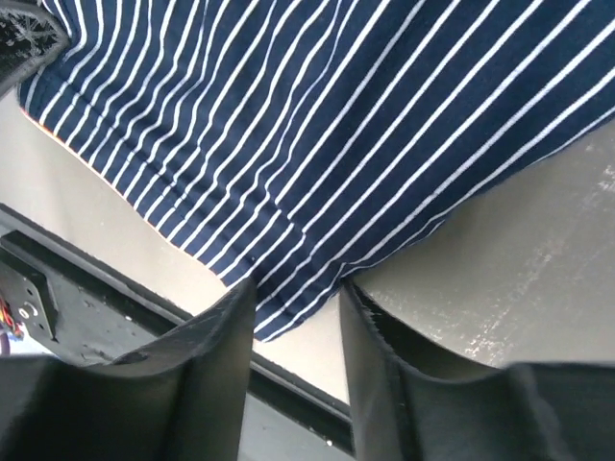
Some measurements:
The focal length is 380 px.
Compute the depth of the spot at pixel column 186, row 86 in camera coordinates. I need it in cm.

13.0

Of the spot at pixel column 180, row 174 and the spot at pixel column 371, row 429, is the latter farther from the camera? Write 1 for yes and 0 for no.

0

By how much does the camera's distance to the spot at pixel column 459, row 298 exceed its distance to the spot at pixel column 439, row 144 in cm?

3.1

What's the z-distance of the spot at pixel column 596, row 206 from the camera in cm?

9.8

